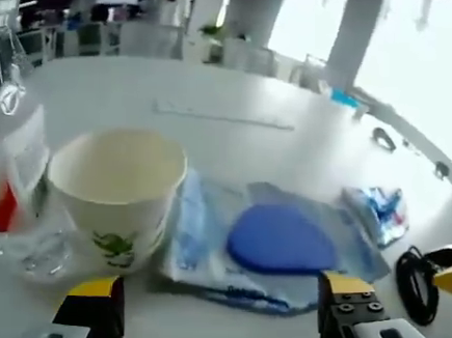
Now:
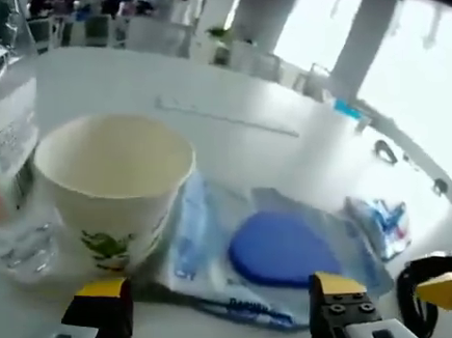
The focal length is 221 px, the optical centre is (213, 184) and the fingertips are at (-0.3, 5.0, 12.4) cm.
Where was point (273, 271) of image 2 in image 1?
[270, 259]
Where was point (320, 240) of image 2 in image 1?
[315, 229]
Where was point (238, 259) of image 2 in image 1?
[235, 250]
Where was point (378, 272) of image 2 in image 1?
[374, 258]
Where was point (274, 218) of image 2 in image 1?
[269, 210]
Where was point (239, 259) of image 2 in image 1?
[236, 250]
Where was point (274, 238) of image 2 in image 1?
[270, 230]
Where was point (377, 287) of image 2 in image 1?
[373, 273]
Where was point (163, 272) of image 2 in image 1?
[166, 265]
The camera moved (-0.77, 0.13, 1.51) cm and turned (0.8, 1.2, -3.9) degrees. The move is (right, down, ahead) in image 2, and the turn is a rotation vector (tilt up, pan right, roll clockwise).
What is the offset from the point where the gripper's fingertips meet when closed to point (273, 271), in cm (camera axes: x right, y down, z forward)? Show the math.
Match in image 1: (270, 259)
Lens distortion: too large to triangulate
Estimated depth: about 14.9 cm
Right of the camera: about 4.4 cm
Down from the camera: about 6.4 cm
From the fingertips = (right, down, depth) - fingertips = (4.4, 6.4, 14.9) - (-0.3, 5.0, 12.4) = (4.7, 1.4, 2.5) cm
Between the fingers? no
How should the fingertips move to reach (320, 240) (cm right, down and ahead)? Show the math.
Match in image 1: (315, 229)
Lens distortion: too large to triangulate
Estimated depth: about 19.1 cm
Right of the camera: about 10.3 cm
Down from the camera: about 5.4 cm
From the fingertips = (right, down, depth) - fingertips = (10.3, 5.4, 19.1) - (-0.3, 5.0, 12.4) = (10.6, 0.4, 6.7) cm
Between the fingers? no
